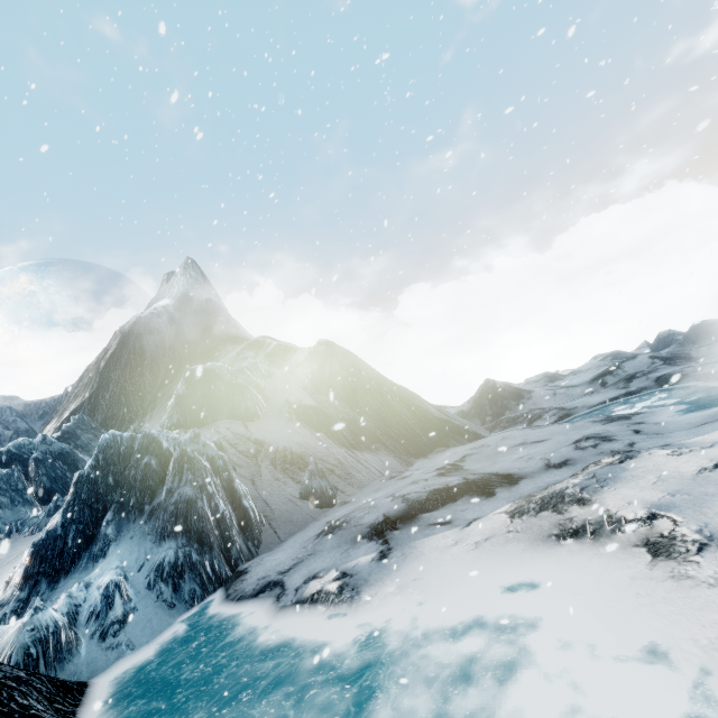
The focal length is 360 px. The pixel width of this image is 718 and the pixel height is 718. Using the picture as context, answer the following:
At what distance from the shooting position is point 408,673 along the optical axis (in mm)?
4477

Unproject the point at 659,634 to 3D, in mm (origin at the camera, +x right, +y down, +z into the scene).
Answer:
(2962, 2718, 3543)

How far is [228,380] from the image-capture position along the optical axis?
75.0ft

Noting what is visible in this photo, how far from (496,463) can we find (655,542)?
8664 millimetres

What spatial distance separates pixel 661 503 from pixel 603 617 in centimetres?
244

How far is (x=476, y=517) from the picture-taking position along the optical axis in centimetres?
815

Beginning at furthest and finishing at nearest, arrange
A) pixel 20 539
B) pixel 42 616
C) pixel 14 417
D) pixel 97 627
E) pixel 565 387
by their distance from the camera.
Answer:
pixel 14 417
pixel 565 387
pixel 20 539
pixel 97 627
pixel 42 616

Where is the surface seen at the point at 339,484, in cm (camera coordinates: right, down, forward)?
(-87, 554, 1589)

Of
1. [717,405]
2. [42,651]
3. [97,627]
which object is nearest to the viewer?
[42,651]

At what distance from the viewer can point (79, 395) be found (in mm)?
33594

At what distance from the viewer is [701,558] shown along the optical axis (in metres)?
4.20

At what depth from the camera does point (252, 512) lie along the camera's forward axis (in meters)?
13.6

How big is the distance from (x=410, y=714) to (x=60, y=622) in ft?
26.2

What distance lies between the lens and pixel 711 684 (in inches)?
116

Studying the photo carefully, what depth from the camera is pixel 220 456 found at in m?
15.0

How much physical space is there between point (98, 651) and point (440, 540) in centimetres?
762

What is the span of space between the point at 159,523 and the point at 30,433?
67964 mm

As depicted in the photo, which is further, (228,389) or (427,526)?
(228,389)

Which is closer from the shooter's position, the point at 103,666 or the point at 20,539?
the point at 103,666

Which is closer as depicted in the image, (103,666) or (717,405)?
(103,666)

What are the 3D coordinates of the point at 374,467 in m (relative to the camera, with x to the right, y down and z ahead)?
(0.74, 5.30, 17.58)

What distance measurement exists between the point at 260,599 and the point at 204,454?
7952 mm

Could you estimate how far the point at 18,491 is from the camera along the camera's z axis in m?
21.3
